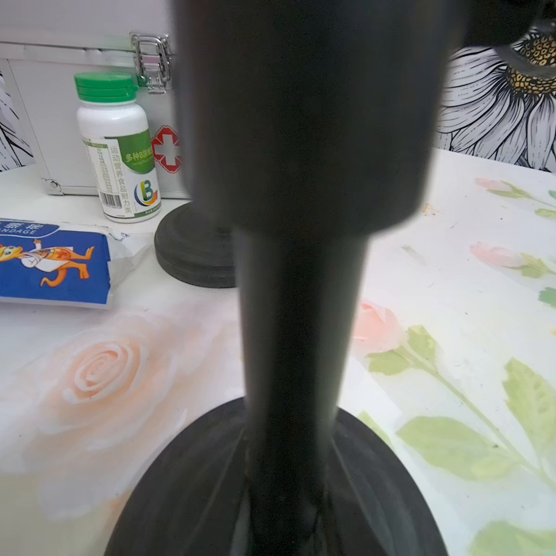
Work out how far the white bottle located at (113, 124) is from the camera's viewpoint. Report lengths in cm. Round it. 24 centimetres.
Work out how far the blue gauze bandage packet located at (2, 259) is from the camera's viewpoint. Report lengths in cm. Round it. 18 centimetres.
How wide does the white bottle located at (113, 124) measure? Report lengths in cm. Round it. 5 centimetres.
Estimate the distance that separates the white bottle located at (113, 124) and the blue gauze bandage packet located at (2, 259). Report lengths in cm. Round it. 12 centimetres.
